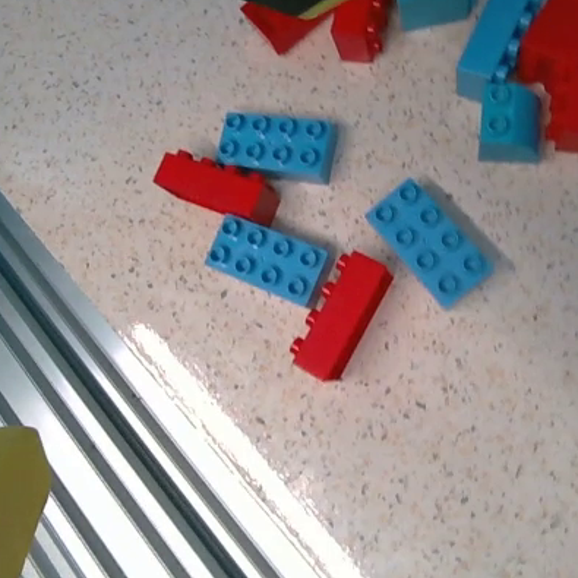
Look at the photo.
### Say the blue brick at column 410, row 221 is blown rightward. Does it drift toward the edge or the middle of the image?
The edge

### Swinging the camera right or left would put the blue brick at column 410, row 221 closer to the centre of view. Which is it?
Right

